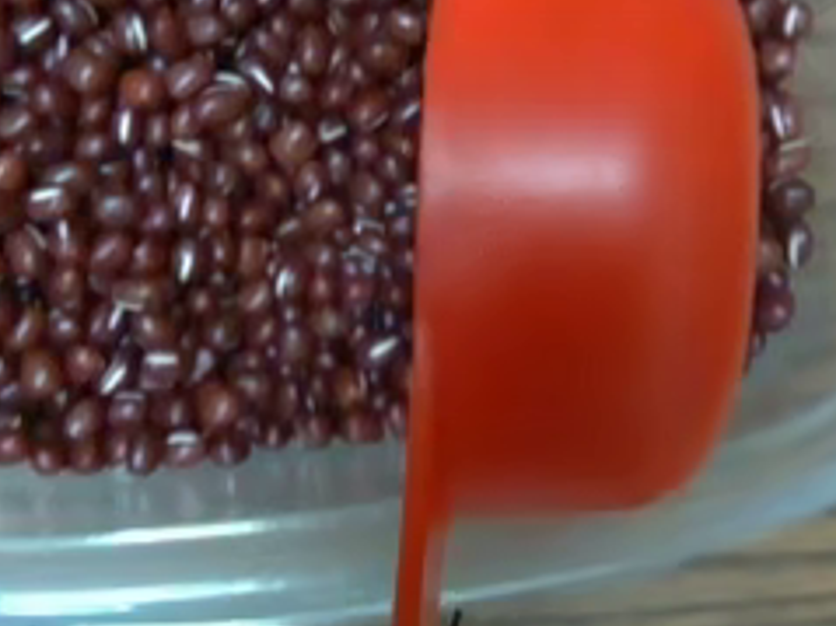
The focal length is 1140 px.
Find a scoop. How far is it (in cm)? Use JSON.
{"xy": [589, 75], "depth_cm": 9.2}
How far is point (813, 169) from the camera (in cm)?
20.6
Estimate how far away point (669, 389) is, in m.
0.10
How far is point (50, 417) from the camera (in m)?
0.17
